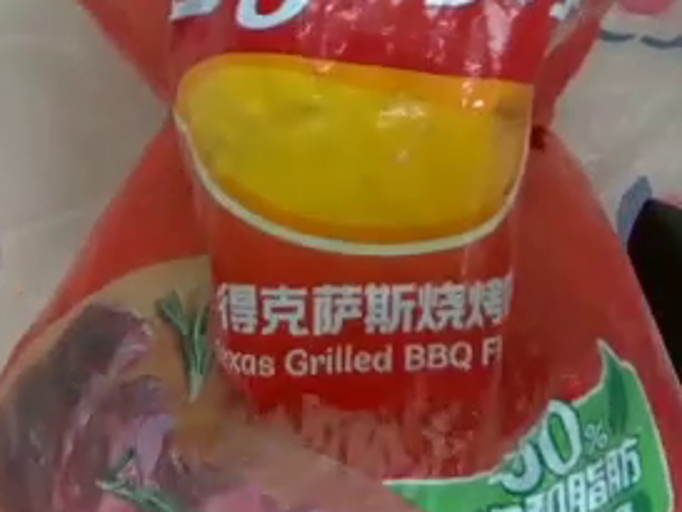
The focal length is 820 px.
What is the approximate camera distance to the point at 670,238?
11.7 cm

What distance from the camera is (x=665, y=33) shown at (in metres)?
0.199

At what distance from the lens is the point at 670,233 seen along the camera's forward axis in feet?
0.386

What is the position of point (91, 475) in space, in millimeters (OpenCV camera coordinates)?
(-37, 33, 119)

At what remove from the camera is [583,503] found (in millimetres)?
127

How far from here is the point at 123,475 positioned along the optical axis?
11.7 cm

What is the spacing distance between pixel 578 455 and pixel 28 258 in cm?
13.4

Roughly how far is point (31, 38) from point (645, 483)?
0.173 m

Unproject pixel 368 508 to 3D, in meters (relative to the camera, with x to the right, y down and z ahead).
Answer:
(0.003, 0.035, 0.114)

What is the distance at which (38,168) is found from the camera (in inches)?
7.94

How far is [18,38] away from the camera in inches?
8.06

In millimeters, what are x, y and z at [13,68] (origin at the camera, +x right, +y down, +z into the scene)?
(-85, -48, 205)

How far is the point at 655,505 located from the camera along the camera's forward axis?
0.429ft

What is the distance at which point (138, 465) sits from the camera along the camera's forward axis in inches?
4.59
